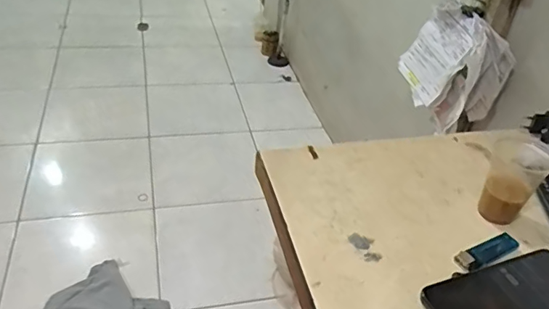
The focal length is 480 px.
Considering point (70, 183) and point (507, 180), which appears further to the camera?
point (70, 183)

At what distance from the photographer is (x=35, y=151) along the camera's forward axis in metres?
1.593

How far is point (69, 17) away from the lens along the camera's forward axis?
2312 millimetres

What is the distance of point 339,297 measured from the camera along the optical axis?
476mm

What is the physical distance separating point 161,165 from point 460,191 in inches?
47.25

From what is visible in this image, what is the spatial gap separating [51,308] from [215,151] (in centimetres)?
75.7

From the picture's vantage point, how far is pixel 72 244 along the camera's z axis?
131.1cm

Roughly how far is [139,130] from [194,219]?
698 mm

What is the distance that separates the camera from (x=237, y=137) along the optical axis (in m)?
1.787

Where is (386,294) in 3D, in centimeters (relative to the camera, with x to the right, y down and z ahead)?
(11.1, 13.9, 47.9)

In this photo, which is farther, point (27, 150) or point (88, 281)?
point (27, 150)

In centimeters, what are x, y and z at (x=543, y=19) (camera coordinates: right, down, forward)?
(49.5, -24.9, 88.7)

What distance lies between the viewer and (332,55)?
2.013 metres

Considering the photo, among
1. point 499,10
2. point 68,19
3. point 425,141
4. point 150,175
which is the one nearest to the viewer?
point 425,141

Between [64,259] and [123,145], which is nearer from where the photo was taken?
[64,259]

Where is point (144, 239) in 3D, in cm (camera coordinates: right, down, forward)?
(-37.2, 24.3, 138.2)

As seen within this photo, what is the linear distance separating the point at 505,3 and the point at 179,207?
3.504 feet

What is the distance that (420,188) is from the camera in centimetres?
61.3

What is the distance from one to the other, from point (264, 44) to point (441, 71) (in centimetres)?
168.4

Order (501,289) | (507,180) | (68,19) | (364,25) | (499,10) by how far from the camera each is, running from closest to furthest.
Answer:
(501,289)
(507,180)
(499,10)
(364,25)
(68,19)

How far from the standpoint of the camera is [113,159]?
1736 mm

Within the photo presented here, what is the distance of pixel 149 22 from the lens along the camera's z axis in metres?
2.485

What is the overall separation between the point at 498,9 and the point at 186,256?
3.276 ft
